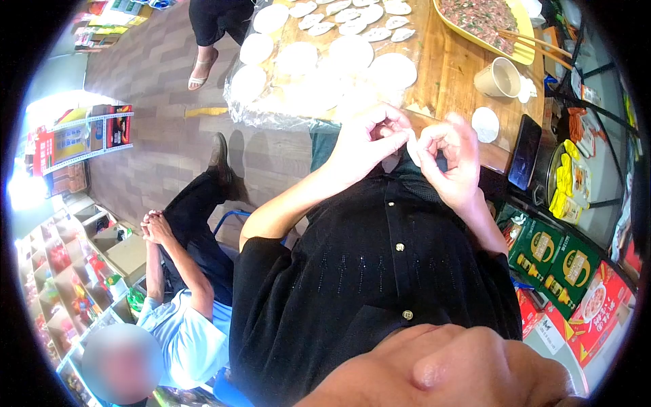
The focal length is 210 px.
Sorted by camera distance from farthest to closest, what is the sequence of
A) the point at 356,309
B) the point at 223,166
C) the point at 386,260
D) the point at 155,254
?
the point at 223,166 > the point at 155,254 > the point at 386,260 > the point at 356,309

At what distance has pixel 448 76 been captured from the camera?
0.958 feet

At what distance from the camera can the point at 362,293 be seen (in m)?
0.211

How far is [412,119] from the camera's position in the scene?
0.335m

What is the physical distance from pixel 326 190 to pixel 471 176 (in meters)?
0.187

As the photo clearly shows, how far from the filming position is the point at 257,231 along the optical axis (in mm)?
349

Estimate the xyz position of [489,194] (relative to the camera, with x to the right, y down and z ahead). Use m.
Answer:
(0.787, -0.064, 0.807)

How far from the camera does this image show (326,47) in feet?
1.032

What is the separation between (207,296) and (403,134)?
676 mm

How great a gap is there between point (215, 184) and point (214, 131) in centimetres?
41.6

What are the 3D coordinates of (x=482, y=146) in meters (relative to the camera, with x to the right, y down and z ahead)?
(0.308, -0.124, 0.326)

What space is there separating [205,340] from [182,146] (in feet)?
4.097

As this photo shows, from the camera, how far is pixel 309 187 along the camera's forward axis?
0.293 m

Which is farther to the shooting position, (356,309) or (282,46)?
(282,46)

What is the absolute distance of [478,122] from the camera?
0.305 m

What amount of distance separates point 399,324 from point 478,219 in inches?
7.78

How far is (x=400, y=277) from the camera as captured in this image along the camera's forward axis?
0.720ft

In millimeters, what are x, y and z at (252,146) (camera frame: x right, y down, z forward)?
(-433, -339, 1069)

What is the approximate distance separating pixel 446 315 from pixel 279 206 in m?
0.276

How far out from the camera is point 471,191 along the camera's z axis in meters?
0.210

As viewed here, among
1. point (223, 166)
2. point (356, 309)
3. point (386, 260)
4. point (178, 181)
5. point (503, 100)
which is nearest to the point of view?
point (356, 309)

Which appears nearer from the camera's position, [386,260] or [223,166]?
[386,260]

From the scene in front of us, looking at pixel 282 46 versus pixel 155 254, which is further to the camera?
pixel 155 254
